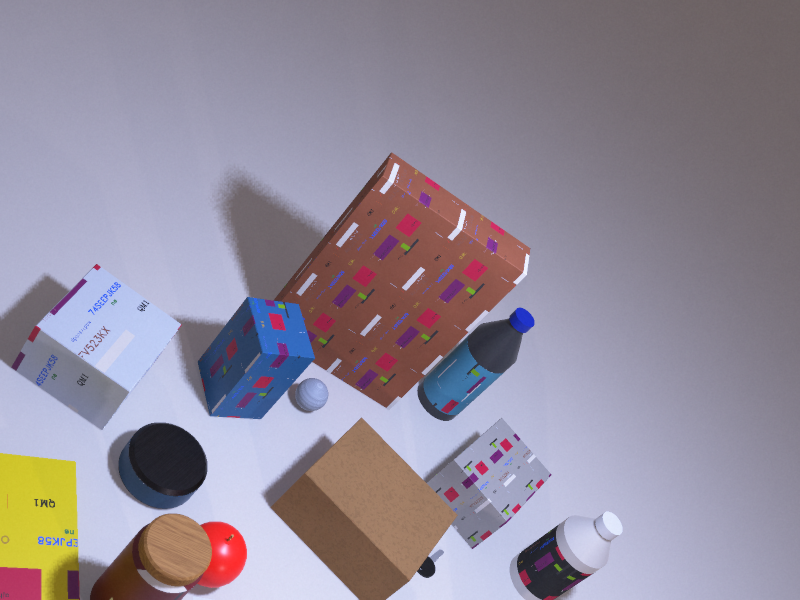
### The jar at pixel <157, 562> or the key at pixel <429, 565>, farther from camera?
key

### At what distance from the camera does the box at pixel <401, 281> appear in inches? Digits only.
45.8

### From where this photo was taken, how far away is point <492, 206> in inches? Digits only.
69.9

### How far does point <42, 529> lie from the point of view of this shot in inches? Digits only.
35.7

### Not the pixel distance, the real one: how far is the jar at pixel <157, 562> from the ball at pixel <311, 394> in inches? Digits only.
15.0

